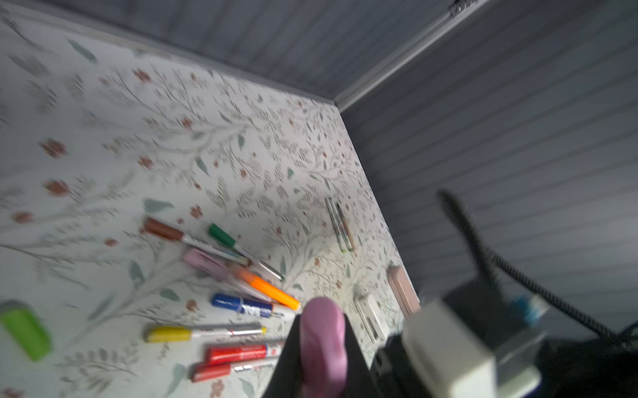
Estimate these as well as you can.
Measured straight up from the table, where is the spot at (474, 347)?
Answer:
About 0.281 metres
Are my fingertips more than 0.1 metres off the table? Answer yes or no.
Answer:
Yes
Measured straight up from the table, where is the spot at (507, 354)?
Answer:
About 0.291 metres
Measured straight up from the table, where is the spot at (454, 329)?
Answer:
About 0.275 metres
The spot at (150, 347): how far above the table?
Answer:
About 0.000 metres
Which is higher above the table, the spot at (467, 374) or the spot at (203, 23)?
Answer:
The spot at (467, 374)
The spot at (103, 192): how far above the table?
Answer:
About 0.000 metres
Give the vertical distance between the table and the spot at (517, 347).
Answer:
About 0.294 metres
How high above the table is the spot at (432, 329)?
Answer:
About 0.267 metres
